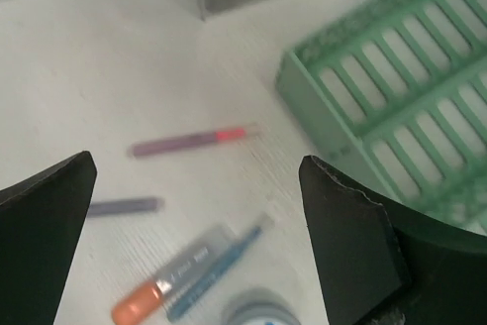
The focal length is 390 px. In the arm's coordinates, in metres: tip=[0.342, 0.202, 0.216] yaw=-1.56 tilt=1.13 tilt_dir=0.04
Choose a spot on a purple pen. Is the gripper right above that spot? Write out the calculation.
Purple pen: at (187, 142)
Where the gripper would land: (215, 194)
Gap right in the picture ≈ -0.027 m
Gap up in the picture ≈ 0.046 m
Picture right, in the arm's axes = (cos(yaw), sin(yaw)) = (cos(-1.56), sin(-1.56)) = (0.011, -1.000)
Picture up, in the arm's axes = (-sin(yaw), cos(yaw)) = (1.000, 0.011)
Move = gap right × picture right + gap up × picture up = -0.027 × (0.011, -1.000) + 0.046 × (1.000, 0.011) = (0.046, 0.028) m
Target = tip + move = (0.342, 0.202) + (0.046, 0.028) = (0.388, 0.230) m
Length of the move = √(0.046² + 0.028²) = 0.054 m
Lined up (within 0.02 m)? 0.054 ≥ 0.02, so no
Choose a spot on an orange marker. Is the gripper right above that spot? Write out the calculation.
Orange marker: at (162, 286)
Where the gripper would land: (215, 194)
Gap right in the picture ≈ -0.044 m
Gap up in the picture ≈ -0.077 m
Picture right, in the arm's axes = (cos(yaw), sin(yaw)) = (cos(-1.56), sin(-1.56)) = (0.011, -1.000)
Picture up, in the arm's axes = (-sin(yaw), cos(yaw)) = (1.000, 0.011)
Move = gap right × picture right + gap up × picture up = -0.044 × (0.011, -1.000) + (-0.077) × (1.000, 0.011) = (-0.077, 0.043) m
Target = tip + move = (0.342, 0.202) + (-0.077, 0.043) = (0.265, 0.245) m
Length of the move = √((-0.077)² + 0.043²) = 0.088 m
Lined up (within 0.02 m)? 0.088 ≥ 0.02, so no
